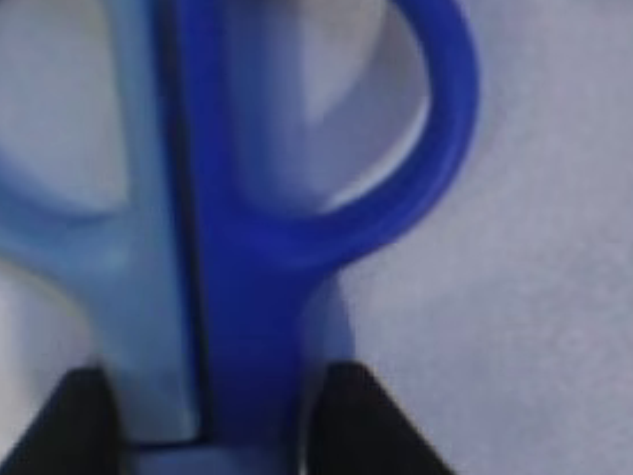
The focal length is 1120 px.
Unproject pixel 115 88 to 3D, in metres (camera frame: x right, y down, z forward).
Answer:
(-0.018, -0.014, 0.100)

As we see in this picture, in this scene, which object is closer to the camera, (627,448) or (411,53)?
(411,53)

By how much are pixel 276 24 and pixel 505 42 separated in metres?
0.021

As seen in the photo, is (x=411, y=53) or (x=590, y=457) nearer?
(x=411, y=53)

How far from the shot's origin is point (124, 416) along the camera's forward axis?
0.111 metres

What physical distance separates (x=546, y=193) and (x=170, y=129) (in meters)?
0.038

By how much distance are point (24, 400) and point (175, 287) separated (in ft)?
0.093

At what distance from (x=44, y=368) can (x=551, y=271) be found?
0.054 meters

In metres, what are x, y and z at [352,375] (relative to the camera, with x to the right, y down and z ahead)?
(0.003, 0.014, 0.114)

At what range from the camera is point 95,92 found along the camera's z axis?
0.101 m

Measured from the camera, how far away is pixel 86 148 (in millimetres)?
104

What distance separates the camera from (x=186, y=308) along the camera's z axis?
0.107 meters

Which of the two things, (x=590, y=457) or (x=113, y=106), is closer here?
(x=113, y=106)

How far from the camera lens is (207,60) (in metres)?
0.096

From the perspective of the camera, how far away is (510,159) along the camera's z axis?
0.360 feet

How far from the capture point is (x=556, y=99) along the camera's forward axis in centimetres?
10.7

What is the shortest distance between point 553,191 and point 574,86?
0.43 inches

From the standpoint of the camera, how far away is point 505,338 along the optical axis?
4.73 inches

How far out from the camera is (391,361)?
0.121 metres

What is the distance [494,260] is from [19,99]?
4.9cm

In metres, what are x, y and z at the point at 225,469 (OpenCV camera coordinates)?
(-0.009, 0.023, 0.114)
